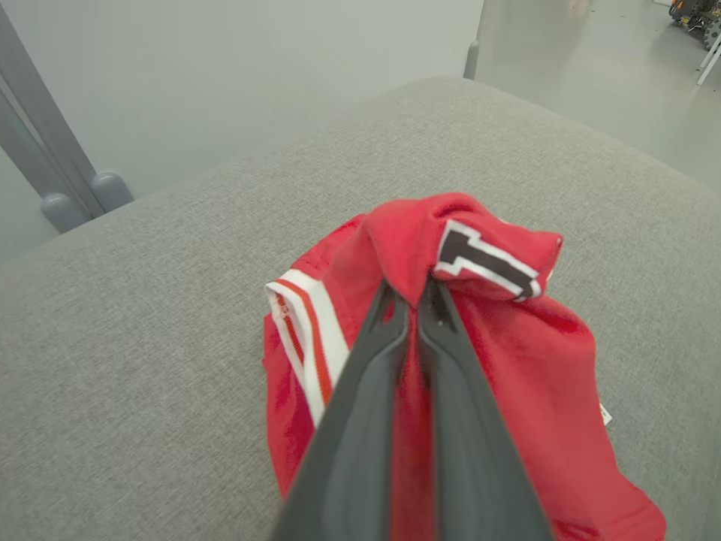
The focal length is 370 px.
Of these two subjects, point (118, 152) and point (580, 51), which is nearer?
point (118, 152)

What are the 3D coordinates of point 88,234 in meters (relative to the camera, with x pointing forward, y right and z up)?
(0.328, -0.229, 0.031)

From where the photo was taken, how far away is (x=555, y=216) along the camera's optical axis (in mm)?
334

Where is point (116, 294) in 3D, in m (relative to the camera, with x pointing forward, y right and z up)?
(0.269, -0.168, -0.017)

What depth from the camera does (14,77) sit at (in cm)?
43.9

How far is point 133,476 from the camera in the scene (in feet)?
0.642

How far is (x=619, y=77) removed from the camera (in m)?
1.815

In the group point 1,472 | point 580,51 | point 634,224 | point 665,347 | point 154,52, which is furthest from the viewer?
point 580,51

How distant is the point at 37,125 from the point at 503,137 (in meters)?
0.586

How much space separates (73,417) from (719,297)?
492 mm

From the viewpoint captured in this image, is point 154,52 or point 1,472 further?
point 154,52

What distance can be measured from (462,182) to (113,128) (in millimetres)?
503

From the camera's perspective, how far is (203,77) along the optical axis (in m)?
0.585

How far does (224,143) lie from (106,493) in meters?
0.604

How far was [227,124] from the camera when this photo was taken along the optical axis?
658 mm

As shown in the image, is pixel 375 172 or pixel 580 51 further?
pixel 580 51

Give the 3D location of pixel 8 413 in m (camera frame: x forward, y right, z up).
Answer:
(0.217, -0.195, -0.080)

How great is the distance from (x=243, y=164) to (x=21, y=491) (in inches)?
11.88

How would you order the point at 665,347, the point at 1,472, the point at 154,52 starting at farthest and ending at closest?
the point at 154,52
the point at 665,347
the point at 1,472

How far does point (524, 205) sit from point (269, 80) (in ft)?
1.751

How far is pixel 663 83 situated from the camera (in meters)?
1.788

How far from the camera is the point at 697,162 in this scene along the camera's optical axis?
4.385 ft

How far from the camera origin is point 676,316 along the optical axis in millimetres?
275
